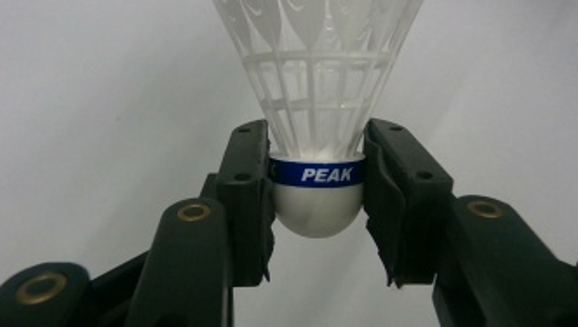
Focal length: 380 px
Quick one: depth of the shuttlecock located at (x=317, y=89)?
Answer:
around 7.5 centimetres
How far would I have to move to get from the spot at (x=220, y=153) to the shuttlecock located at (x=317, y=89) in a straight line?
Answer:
around 11.1 centimetres
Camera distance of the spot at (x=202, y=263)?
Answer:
around 6.2 centimetres
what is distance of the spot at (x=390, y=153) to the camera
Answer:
around 8.8 centimetres
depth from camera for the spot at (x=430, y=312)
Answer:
around 18.1 centimetres
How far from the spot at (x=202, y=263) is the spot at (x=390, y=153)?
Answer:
around 5.0 centimetres
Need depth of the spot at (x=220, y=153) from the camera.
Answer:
around 17.9 centimetres
